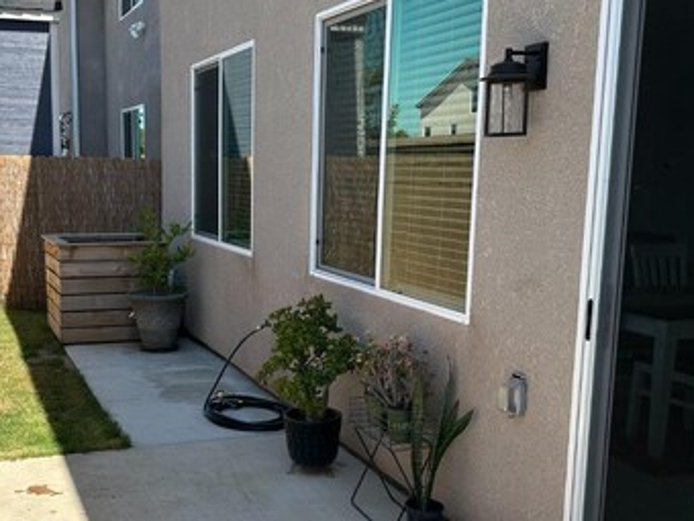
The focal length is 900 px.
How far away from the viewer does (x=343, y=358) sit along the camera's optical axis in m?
4.65

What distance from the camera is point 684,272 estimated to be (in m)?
4.24

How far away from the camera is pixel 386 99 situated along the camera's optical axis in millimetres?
4769

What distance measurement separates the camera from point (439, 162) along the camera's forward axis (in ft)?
14.2

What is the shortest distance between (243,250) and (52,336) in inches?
109

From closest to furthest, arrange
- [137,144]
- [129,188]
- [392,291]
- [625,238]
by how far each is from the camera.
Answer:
[625,238] → [392,291] → [129,188] → [137,144]

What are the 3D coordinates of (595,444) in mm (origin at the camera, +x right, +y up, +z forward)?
(871, -656, 3292)

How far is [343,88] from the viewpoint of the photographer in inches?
207

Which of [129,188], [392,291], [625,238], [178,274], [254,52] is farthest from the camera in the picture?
[129,188]

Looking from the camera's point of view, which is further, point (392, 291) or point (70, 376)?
point (70, 376)

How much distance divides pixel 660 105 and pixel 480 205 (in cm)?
90

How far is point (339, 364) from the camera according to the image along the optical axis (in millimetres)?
4647

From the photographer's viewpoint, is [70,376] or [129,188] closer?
[70,376]

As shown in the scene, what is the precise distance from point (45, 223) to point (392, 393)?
7.23 metres

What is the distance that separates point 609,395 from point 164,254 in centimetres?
544

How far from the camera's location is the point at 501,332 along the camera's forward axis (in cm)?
377

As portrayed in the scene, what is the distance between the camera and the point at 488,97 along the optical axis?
3729 millimetres

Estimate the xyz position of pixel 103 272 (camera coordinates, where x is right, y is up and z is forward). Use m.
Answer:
(-2.29, -0.11, 8.23)

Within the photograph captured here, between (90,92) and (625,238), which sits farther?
(90,92)

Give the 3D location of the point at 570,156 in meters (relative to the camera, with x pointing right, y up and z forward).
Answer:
(0.78, 0.36, 3.37)

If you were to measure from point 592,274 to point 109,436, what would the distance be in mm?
3271

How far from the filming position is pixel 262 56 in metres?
6.39

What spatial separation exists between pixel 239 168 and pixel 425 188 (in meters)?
2.95
